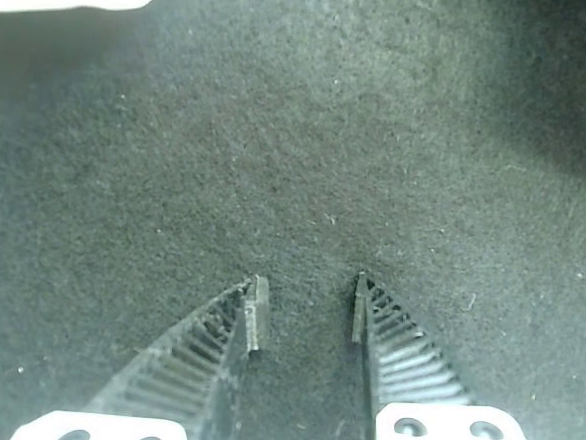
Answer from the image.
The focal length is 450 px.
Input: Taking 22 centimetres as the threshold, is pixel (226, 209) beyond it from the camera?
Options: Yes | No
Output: No
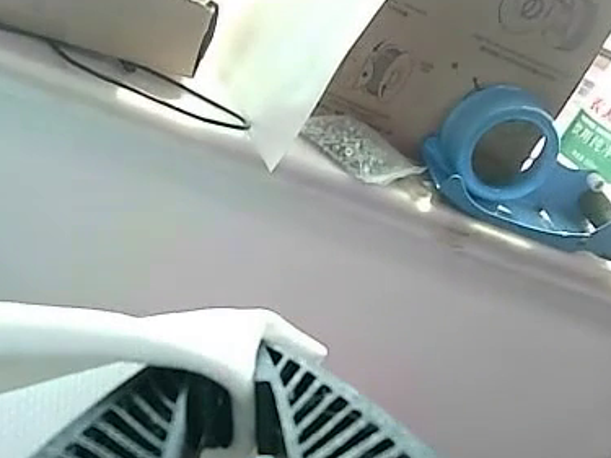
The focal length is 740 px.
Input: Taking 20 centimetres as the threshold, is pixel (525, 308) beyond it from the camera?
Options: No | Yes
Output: Yes
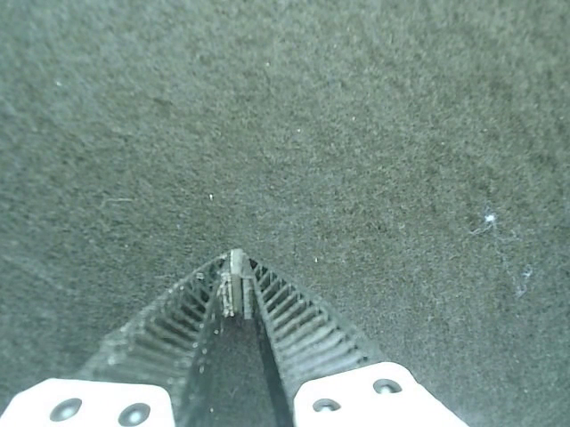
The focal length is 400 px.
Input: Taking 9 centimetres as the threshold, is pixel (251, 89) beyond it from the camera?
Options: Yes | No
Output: Yes
